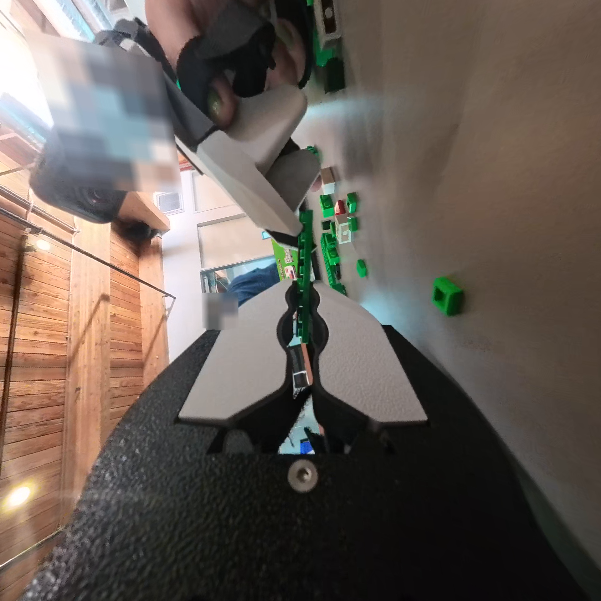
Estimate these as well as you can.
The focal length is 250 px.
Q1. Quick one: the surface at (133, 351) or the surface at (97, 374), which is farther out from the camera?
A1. surface at (133, 351)

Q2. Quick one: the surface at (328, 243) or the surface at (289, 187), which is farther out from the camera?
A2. surface at (328, 243)

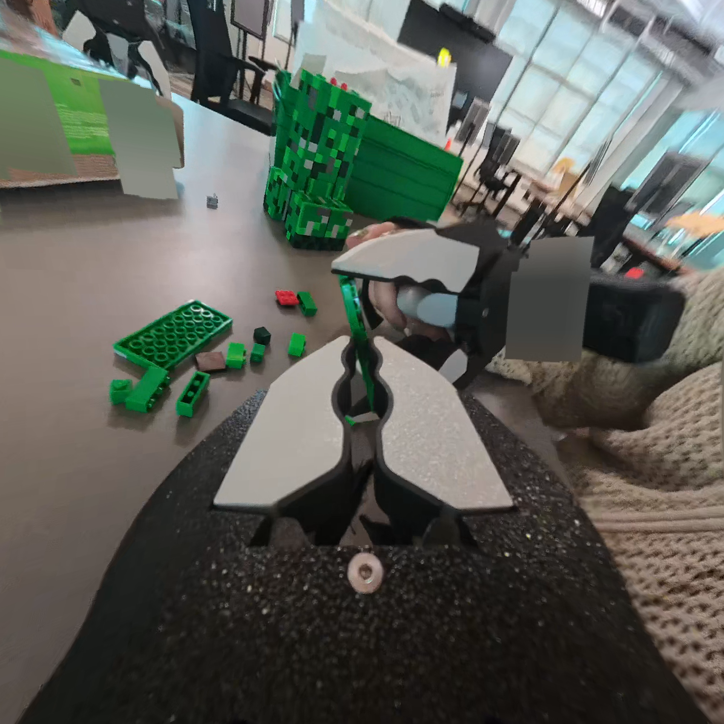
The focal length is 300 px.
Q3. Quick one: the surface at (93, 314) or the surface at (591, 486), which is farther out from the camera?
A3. surface at (591, 486)

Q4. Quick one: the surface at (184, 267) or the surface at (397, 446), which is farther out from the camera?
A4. surface at (184, 267)

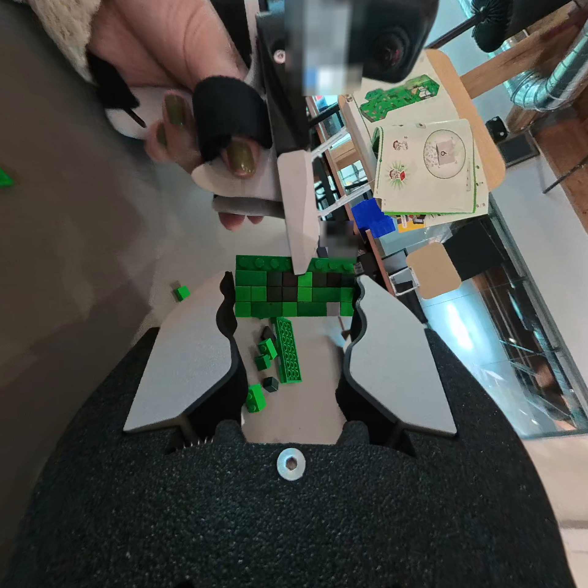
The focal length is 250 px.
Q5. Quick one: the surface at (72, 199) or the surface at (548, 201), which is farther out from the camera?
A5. surface at (548, 201)

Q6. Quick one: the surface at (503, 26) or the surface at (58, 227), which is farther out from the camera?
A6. surface at (503, 26)

